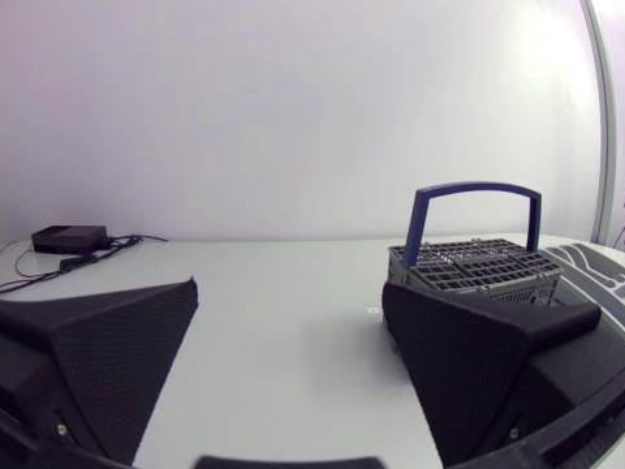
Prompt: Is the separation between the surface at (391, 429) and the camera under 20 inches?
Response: yes

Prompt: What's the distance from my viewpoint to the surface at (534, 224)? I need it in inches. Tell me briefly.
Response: Relative to the camera, the surface at (534, 224) sits at a depth of 13.1 inches.

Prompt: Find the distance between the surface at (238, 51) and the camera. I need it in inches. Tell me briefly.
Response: The camera sees the surface at (238, 51) at a depth of 25.9 inches.

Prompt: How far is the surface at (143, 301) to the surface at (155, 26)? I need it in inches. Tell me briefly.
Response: The surface at (155, 26) lies at a distance from the surface at (143, 301) of about 35.5 inches.

